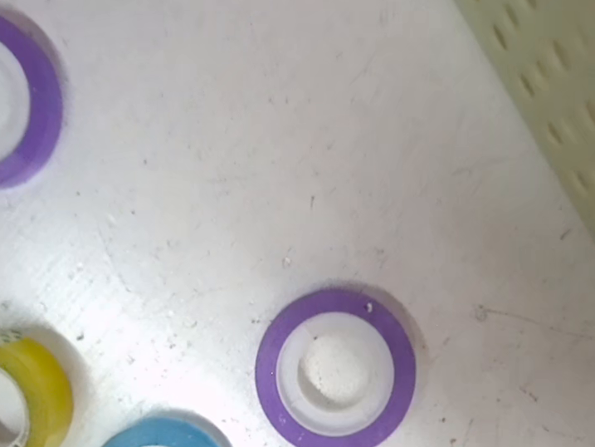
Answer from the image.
depth from camera for the point at (45, 10)
[1] 10.5 cm
[2] 20.1 cm
[3] 72.7 cm
[4] 38.2 cm

[2]

Quick one: the point at (582, 193) nearer the lens than the point at (190, 136)?
[1] Yes
[2] No

[1]

Need depth of the point at (324, 410) from the camera.
[1] 31.4 cm
[2] 18.9 cm

[2]

Taking depth into account, what's the distance between the point at (45, 10) and the point at (324, 410)?
[1] 23.5 cm
[2] 15.5 cm

[2]

For the log: distance between the point at (582, 193) and the point at (60, 357)?
[1] 18.0 cm
[2] 9.3 cm

[1]

At what distance from the camera does the point at (154, 22) appear?
[1] 41.3 cm
[2] 180.9 cm
[3] 19.8 cm
[4] 86.5 cm

[3]

The point at (154, 22) is how far from the point at (461, 327)?
[1] 9.2 cm
[2] 13.9 cm
[3] 6.1 cm

[2]

